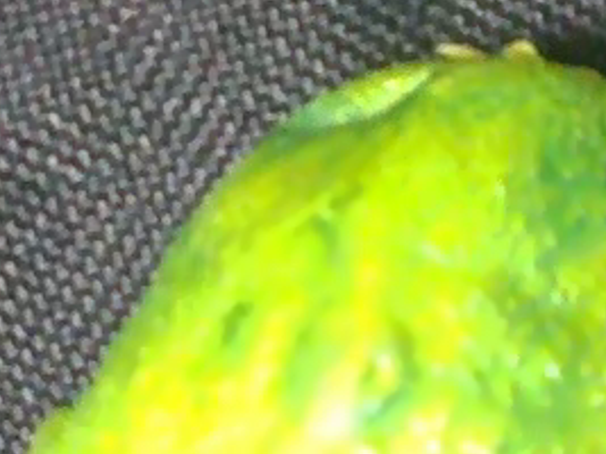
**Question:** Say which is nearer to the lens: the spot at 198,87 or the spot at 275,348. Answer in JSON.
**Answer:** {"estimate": "spot at 275,348"}

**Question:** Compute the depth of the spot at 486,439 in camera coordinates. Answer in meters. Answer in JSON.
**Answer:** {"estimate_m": 0.075}

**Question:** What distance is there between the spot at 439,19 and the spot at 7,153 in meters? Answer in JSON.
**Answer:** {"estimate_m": 0.041}

